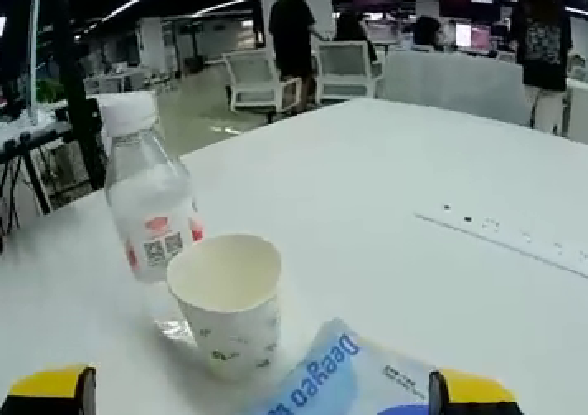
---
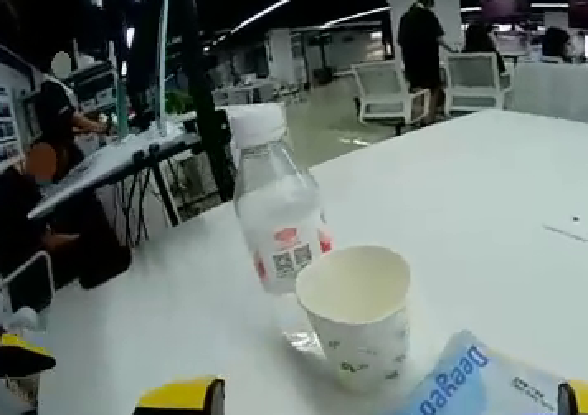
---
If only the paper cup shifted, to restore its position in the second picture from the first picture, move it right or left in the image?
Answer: Right
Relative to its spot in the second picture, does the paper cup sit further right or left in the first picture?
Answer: Left
